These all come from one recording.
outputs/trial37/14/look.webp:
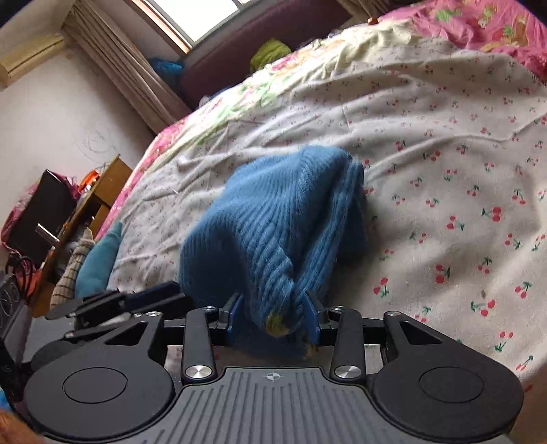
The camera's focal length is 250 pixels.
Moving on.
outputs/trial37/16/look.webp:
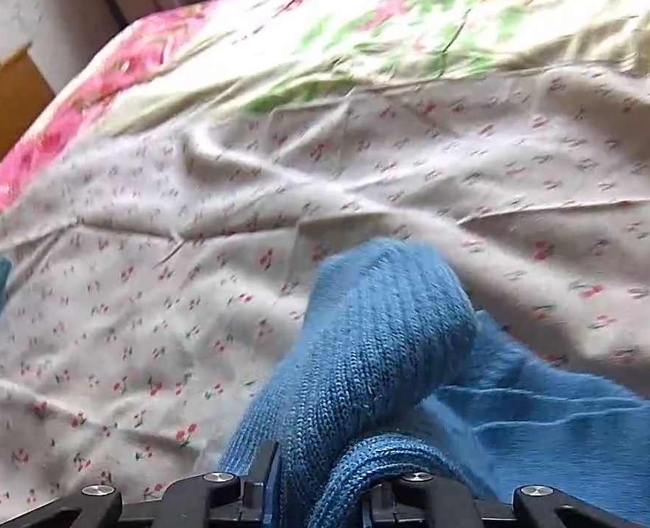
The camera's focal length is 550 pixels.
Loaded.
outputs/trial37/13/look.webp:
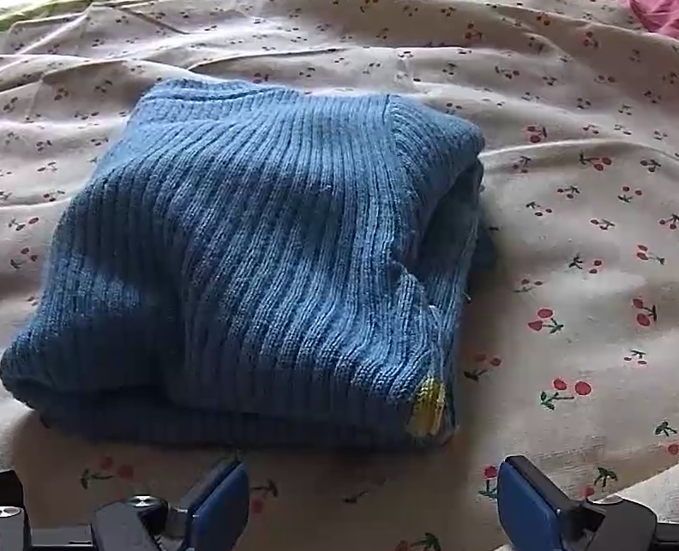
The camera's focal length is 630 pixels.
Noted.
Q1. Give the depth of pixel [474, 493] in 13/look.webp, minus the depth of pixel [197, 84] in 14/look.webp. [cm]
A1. -182.3

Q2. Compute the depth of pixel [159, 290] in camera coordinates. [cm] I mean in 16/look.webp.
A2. 45.6

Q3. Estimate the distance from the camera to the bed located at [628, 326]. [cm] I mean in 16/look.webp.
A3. 26.1

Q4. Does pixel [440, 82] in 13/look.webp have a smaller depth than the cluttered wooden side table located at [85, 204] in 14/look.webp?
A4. Yes

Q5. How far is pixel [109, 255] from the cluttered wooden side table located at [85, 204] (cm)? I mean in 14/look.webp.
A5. 107.5

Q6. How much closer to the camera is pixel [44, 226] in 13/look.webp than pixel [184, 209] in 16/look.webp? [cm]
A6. 22.4

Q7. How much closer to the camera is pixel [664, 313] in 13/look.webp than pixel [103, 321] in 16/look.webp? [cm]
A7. 20.9

